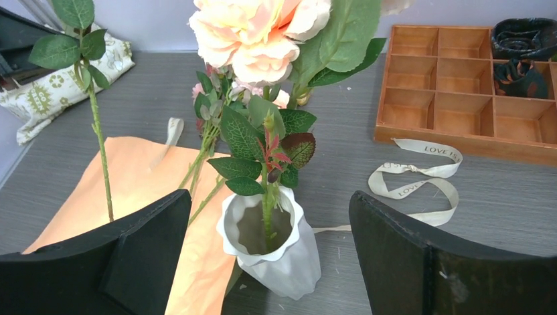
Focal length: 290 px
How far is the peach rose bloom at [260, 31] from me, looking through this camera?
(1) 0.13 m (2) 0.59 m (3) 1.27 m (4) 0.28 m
(1)
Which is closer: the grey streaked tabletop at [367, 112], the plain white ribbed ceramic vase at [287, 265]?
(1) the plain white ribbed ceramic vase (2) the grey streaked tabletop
(1)
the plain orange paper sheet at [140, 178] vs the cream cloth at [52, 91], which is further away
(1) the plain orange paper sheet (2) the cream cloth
(2)
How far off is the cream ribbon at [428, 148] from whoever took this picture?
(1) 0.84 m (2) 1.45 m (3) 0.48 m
(3)
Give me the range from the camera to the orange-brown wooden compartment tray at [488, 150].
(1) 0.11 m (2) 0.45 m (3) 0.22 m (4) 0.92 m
(2)
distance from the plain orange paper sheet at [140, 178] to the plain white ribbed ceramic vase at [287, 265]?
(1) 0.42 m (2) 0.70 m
(1)
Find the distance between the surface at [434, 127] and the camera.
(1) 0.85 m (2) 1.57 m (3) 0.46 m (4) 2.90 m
(3)
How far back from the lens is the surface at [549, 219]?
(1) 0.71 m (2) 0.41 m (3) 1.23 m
(2)
